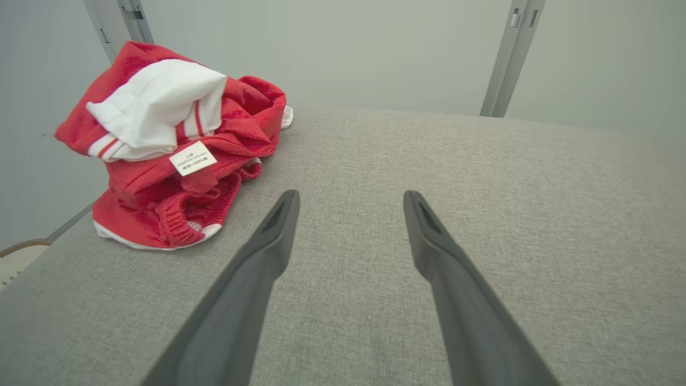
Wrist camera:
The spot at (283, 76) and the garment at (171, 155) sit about 57 cm from each other.
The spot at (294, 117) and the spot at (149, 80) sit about 20 cm from each other.
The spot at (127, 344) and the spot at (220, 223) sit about 10 cm from each other.
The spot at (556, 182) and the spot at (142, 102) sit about 37 cm from each other.
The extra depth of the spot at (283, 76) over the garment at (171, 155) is 50 cm.
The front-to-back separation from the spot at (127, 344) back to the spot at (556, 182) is 10 cm.
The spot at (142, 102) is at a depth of 18 cm.
